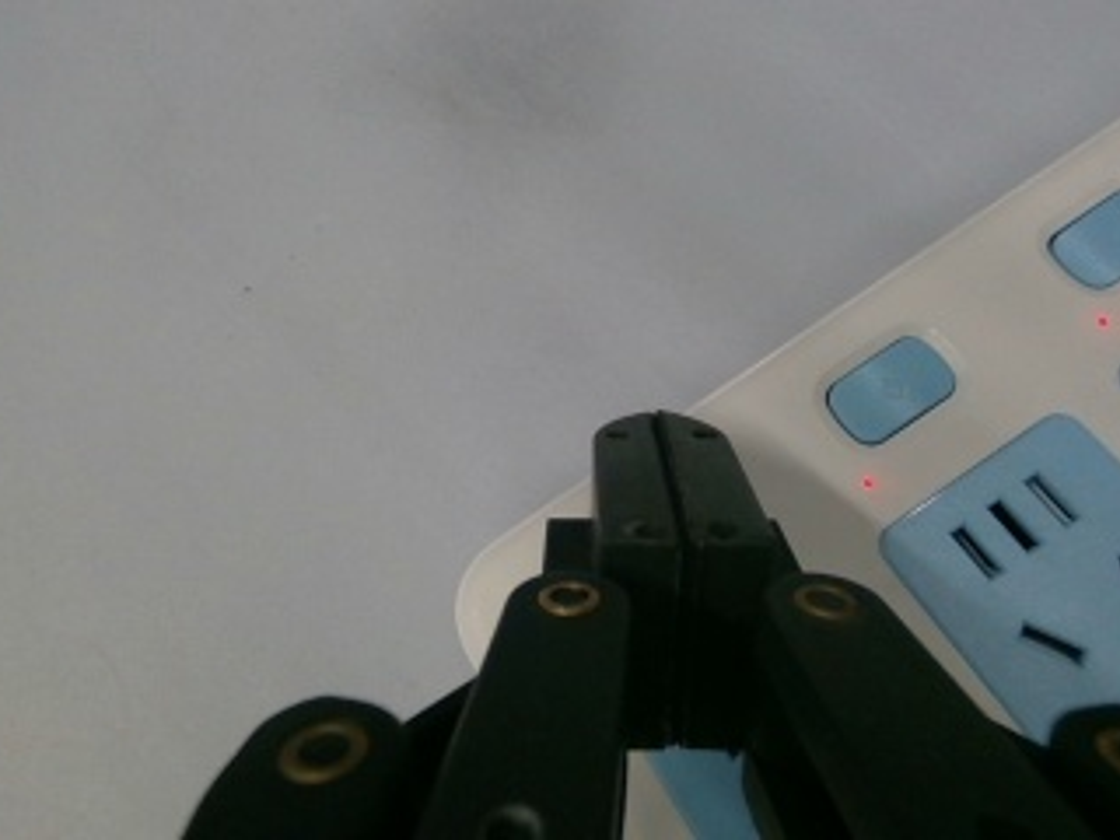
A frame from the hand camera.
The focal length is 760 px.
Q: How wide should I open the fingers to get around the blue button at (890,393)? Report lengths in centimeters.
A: Best guess: 1.1 cm.
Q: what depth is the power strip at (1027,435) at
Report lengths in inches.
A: Close to 4.2 in.
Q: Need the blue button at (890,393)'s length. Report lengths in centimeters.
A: Best guess, 1.8 cm.
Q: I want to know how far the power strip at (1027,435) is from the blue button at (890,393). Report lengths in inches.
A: Around 0.7 in.
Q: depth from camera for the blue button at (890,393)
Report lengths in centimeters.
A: About 11.2 cm.
